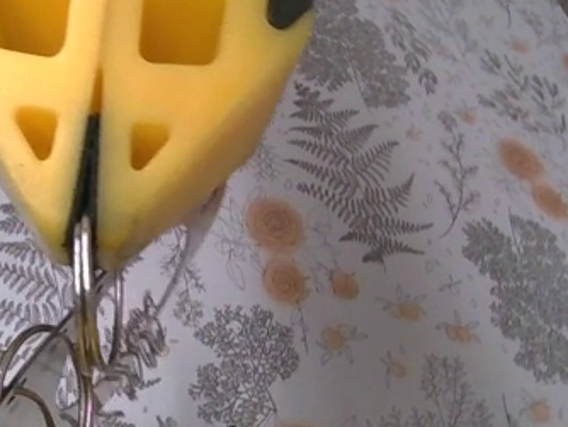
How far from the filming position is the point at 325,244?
1.418ft

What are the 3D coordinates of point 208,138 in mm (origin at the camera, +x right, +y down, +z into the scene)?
(-9, -9, 82)

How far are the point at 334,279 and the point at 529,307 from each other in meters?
0.14

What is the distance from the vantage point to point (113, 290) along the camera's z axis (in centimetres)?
34.8

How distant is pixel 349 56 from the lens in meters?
0.55

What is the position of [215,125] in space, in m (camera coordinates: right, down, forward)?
(-0.009, -0.011, 0.081)

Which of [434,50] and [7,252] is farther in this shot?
[434,50]

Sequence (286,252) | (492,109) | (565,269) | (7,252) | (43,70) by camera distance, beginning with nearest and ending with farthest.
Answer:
(43,70)
(7,252)
(286,252)
(565,269)
(492,109)

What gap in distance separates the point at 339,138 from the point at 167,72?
419mm

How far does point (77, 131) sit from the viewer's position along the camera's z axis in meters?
0.08

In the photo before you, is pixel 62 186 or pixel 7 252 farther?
pixel 7 252

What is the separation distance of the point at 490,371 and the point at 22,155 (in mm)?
395

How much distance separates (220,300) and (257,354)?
0.04m

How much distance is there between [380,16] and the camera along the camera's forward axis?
0.61 metres

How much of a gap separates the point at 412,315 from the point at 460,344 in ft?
0.11

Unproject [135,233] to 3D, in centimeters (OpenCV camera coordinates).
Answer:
(-1.9, 0.3, 8.4)

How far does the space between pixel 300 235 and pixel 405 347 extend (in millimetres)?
92

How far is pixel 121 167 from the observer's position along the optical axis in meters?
0.08

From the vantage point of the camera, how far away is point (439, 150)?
529 millimetres

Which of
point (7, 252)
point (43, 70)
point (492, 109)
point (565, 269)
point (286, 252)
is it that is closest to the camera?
point (43, 70)

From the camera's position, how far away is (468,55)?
621mm

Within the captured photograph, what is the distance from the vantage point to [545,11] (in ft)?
2.37

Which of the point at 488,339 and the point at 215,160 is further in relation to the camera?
the point at 488,339
